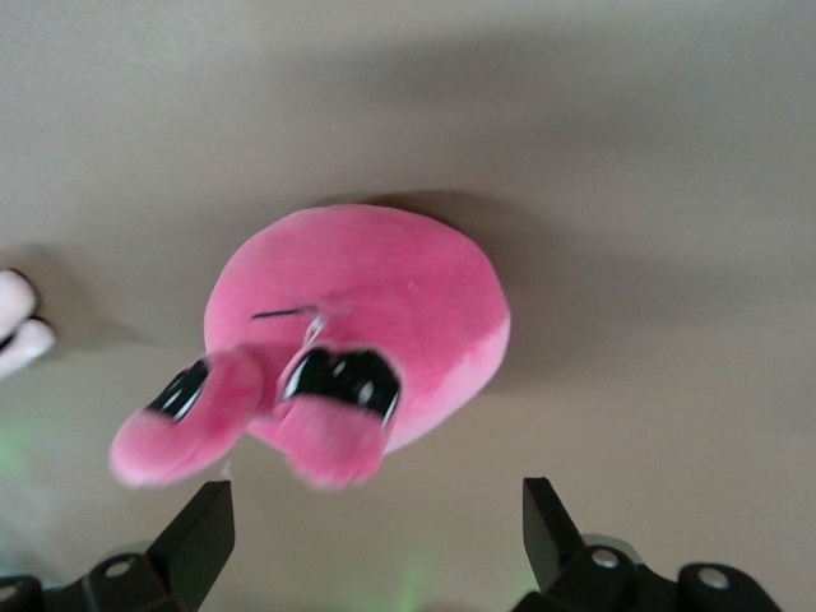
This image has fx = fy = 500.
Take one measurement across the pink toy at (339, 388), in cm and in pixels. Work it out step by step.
Real size ≈ 13.5 cm
Opposite edges: (208, 304), (416, 438)
Apparent size = √((416 - 208)² + (438 - 304)²) = 247 px
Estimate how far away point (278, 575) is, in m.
0.64
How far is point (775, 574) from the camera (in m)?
0.39
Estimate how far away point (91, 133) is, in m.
0.37
